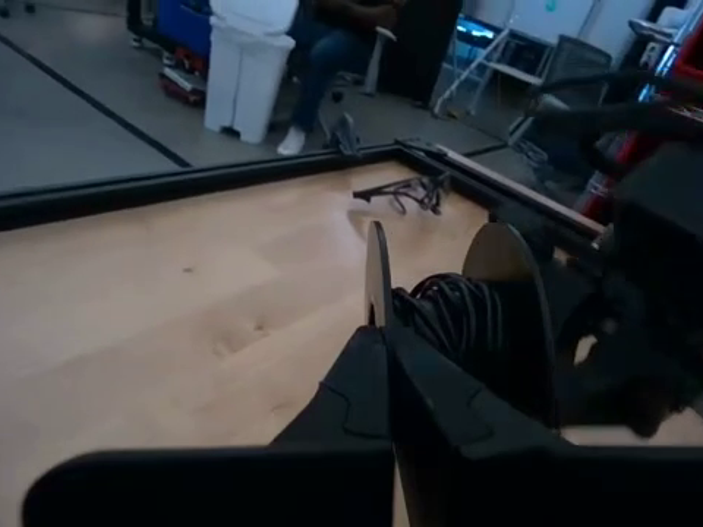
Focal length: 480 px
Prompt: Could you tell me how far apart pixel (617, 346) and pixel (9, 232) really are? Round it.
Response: Somewhere around 36 cm.

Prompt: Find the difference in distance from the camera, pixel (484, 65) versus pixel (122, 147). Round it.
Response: Around 207 cm, I think.

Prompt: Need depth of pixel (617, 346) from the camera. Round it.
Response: Maybe 20 cm.

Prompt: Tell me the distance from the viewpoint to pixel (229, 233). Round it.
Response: Approximately 39 cm.

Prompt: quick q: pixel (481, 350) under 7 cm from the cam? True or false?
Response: False

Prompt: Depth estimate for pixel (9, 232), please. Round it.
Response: About 31 cm.

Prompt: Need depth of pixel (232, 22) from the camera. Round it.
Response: Looks like 239 cm.

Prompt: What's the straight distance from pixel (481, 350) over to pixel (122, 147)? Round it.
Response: It comes to 249 cm.

